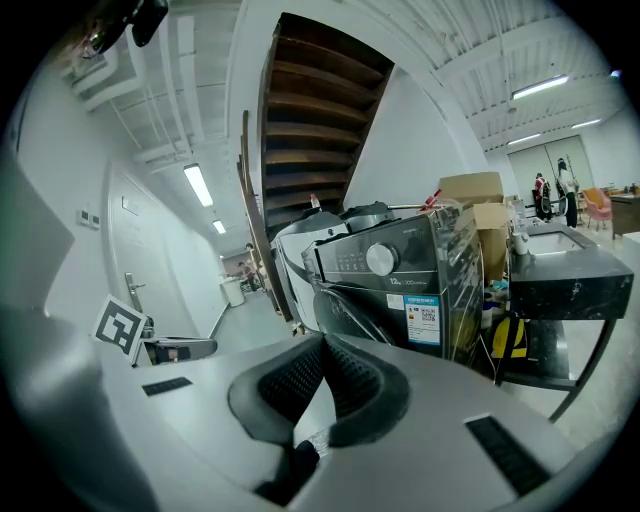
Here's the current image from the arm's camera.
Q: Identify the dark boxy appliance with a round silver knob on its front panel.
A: It looks like a washing machine.
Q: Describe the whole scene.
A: A wide fisheye view shows a white-walled indoor space with ceiling lights, a door on the left and dark wooden stairs overhead. An appliance, cardboard boxes and a dark sink counter stand in the middle and to the right, with the gripper's dark fingers in the foreground. Farther back on the right are a chair and some figures.
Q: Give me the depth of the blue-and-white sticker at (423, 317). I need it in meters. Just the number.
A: 0.25
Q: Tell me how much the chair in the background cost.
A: Can't tell from the photo.
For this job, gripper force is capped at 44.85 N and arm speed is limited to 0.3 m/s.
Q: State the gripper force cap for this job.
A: 44.85 N
